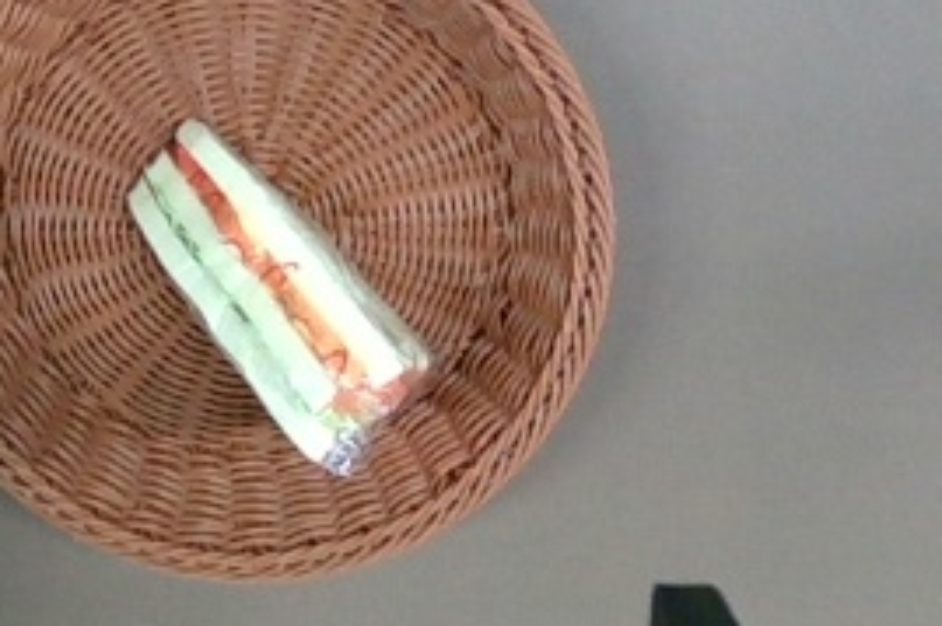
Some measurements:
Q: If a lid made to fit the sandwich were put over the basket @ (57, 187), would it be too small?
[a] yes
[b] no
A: a
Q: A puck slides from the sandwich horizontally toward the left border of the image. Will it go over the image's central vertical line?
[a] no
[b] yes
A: a
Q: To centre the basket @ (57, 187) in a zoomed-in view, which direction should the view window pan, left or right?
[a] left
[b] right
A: a
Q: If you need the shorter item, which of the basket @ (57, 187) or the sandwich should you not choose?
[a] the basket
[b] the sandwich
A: a
